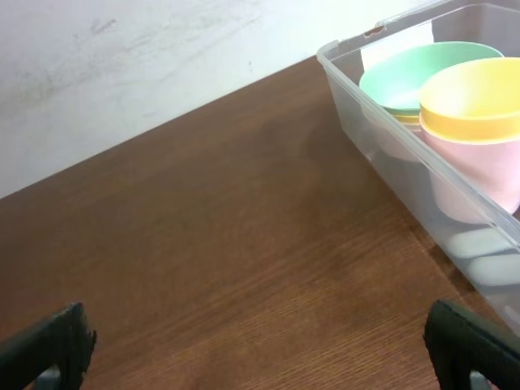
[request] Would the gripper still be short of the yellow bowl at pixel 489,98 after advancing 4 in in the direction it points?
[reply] yes
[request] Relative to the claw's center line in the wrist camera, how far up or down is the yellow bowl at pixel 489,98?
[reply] up by 1.0 in
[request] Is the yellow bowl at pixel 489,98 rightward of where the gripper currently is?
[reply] yes
